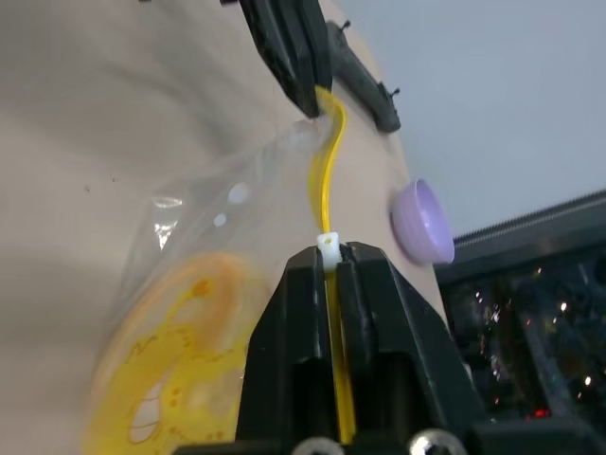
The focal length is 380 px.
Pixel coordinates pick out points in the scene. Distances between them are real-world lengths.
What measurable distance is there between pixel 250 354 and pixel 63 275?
146 millimetres

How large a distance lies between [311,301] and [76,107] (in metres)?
0.197

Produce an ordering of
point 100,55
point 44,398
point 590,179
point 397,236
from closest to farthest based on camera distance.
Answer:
1. point 44,398
2. point 100,55
3. point 397,236
4. point 590,179

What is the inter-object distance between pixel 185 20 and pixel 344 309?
314mm

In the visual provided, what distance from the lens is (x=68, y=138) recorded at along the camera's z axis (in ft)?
0.634

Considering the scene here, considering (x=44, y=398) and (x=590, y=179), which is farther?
(x=590, y=179)

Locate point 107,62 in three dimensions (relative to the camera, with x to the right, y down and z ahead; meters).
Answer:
(-0.118, -0.101, 0.228)

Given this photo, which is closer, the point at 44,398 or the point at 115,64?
the point at 44,398

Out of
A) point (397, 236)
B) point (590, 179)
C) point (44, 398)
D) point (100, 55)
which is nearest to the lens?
point (44, 398)

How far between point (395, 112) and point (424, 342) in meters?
0.601

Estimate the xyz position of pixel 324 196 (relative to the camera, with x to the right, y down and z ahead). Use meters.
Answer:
(0.007, -0.009, 0.110)

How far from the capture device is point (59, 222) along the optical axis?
17.7cm

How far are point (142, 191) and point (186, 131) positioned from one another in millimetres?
66

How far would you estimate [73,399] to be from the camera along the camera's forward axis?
15.9cm

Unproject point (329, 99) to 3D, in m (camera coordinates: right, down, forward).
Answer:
(0.014, -0.058, 0.171)

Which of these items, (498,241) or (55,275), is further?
(498,241)

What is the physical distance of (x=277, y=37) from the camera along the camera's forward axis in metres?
0.168

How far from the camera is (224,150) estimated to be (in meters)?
0.291

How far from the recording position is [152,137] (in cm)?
23.9

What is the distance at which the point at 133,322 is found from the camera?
0.614ft

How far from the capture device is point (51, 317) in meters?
0.163

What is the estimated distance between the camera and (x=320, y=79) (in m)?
0.176
